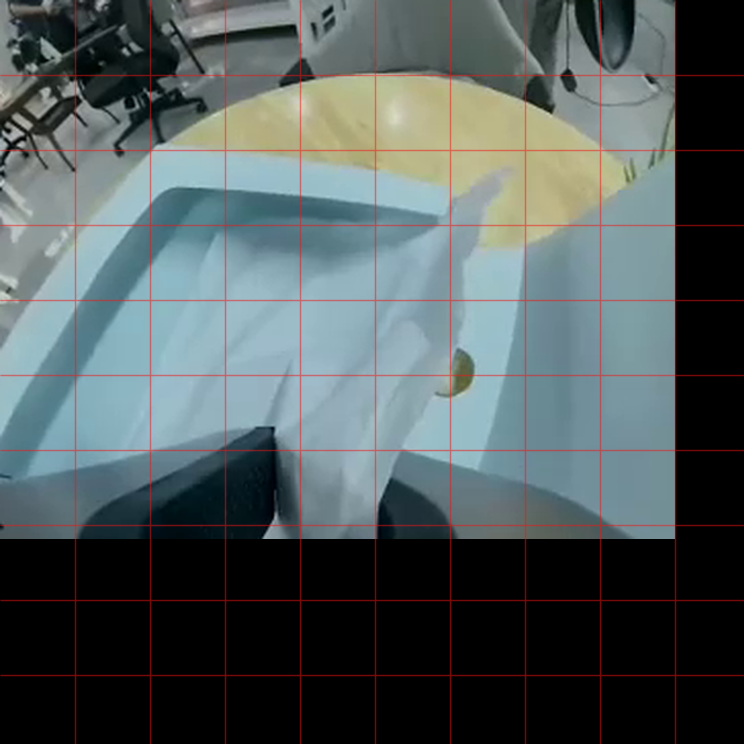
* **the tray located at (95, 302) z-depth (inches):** 6.5
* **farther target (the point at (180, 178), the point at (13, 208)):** point at (13, 208)
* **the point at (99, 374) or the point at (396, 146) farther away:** point at (396, 146)
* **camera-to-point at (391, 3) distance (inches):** 22.8
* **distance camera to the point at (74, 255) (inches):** 6.7
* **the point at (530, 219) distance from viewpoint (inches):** 8.7
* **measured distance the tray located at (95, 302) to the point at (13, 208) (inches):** 108.3
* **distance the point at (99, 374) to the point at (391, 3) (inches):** 33.3
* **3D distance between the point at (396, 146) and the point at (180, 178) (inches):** 7.6
